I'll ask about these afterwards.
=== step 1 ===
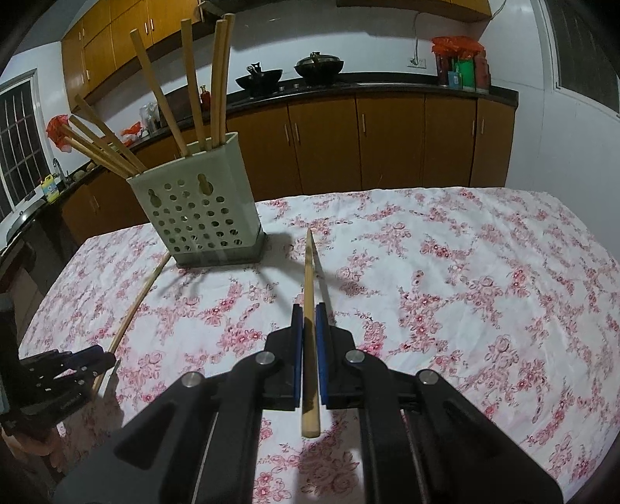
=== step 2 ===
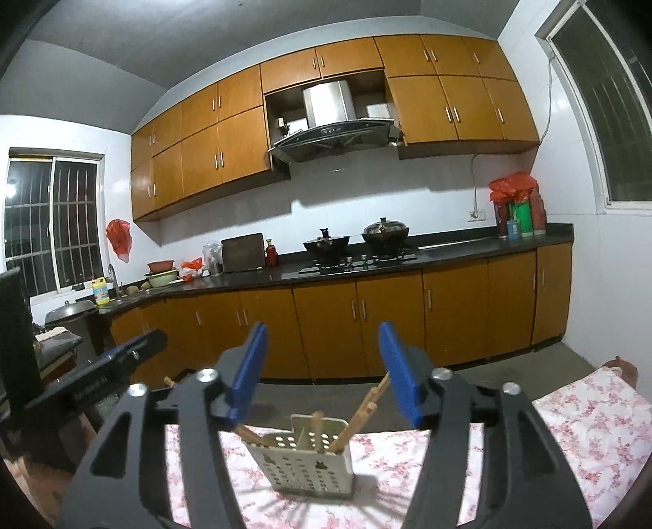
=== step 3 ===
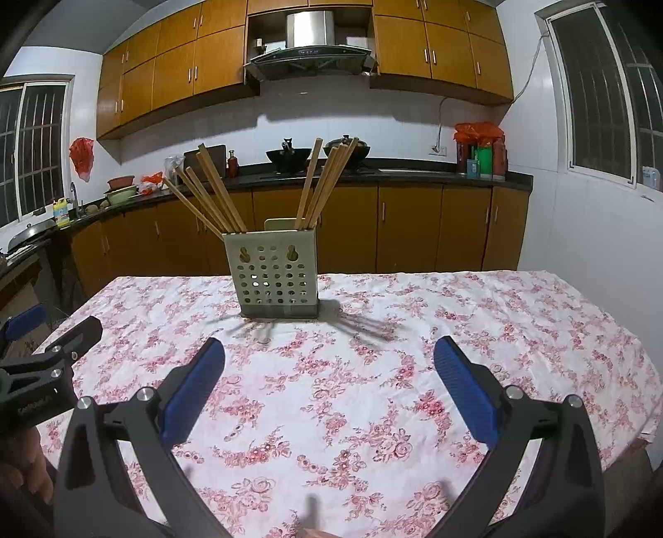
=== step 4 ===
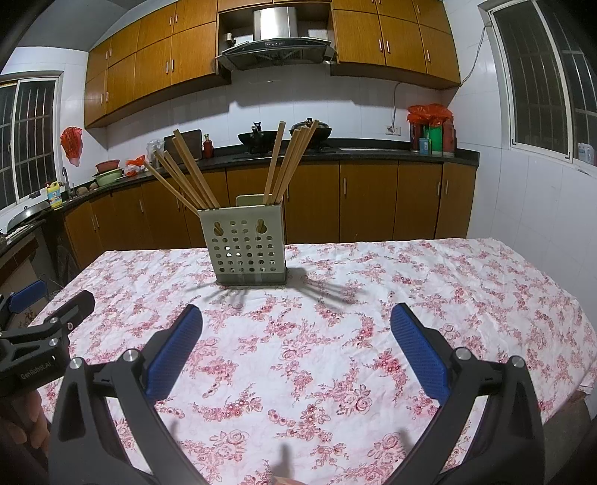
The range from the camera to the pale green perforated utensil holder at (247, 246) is 36.4 cm.
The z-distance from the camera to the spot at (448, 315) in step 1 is 18.5 cm.
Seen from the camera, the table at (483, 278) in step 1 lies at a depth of 20.6 cm.
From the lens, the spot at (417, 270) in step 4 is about 40.6 cm away.
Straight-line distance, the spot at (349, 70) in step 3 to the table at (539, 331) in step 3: 203.2 cm.
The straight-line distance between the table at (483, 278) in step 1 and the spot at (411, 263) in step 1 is 8.7 cm.
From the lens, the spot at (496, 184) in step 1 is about 131.5 cm away.
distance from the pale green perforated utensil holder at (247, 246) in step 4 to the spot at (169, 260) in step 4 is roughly 25.7 cm
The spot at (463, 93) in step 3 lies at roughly 143.7 cm from the camera.
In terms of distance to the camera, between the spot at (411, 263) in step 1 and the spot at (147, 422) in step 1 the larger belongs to the spot at (411, 263) in step 1.
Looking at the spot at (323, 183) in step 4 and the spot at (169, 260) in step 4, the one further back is the spot at (323, 183) in step 4.
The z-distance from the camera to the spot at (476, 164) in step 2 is 162.9 cm.
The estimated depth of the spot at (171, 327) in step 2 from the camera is 175.7 cm.
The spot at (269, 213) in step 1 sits 36.5 cm from the camera.
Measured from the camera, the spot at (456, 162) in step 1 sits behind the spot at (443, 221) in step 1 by 96.8 cm.
